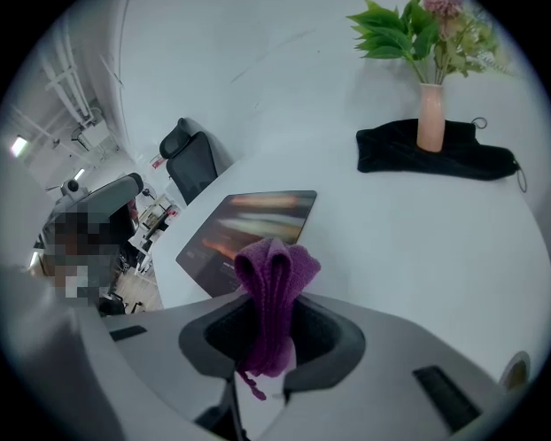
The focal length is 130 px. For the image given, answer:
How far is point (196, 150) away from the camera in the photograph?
710 millimetres

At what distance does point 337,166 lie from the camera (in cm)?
24.0

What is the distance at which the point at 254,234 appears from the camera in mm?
204

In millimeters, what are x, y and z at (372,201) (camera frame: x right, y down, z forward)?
(130, -26, 156)

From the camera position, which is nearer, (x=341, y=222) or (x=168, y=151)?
(x=341, y=222)

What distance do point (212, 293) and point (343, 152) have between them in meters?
0.37

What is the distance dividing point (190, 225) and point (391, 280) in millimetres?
427

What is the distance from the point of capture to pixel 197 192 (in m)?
0.90

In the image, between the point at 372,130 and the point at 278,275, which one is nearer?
the point at 278,275

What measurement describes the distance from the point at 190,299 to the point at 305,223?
0.21 meters

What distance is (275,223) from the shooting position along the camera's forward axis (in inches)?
7.82

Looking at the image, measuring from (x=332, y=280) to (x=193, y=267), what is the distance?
0.23 meters

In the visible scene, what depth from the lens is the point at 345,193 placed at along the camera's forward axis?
0.609 ft

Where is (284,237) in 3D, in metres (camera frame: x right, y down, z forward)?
(0.012, 0.023, 0.175)

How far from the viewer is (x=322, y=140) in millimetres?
363

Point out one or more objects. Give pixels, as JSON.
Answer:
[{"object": "cloth", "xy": [272, 271]}]

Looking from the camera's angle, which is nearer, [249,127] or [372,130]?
[372,130]

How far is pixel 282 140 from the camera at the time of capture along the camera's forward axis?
492 millimetres
